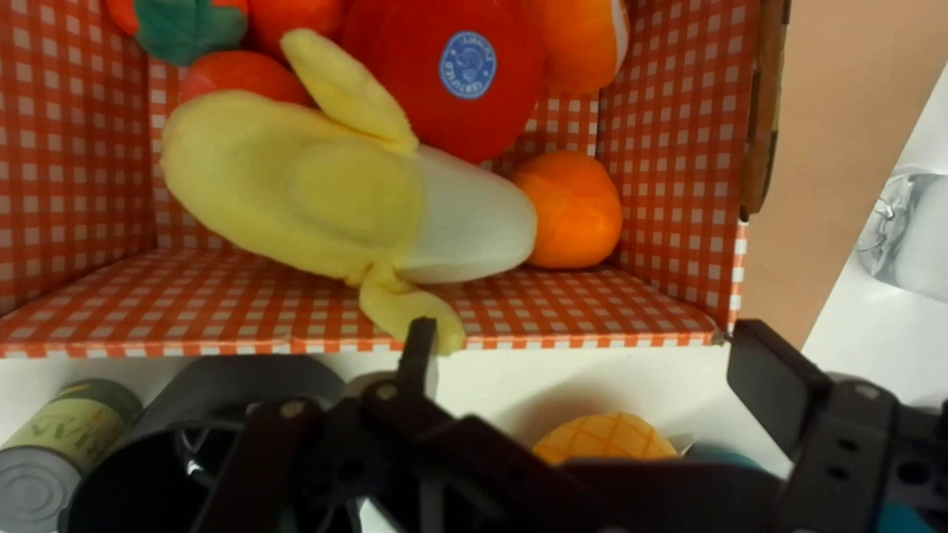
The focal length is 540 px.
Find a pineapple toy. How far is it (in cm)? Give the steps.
Pixel: (607, 437)
Edge pixels: (538, 441), (660, 434)
Span in pixels = sqrt((660 - 538)^2 + (441 - 434)^2) = 122 px
Physical span: about 6.9 cm
Distance from the camera = focal length * physical span / span in pixels = 540 * 6.9 / 122 = 30.5 cm
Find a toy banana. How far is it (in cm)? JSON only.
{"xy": [288, 177], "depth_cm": 14.7}
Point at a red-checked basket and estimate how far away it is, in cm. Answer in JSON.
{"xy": [666, 132], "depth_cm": 23.0}
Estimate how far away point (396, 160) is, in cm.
17.0
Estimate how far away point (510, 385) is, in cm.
32.7
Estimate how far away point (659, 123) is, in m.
0.234
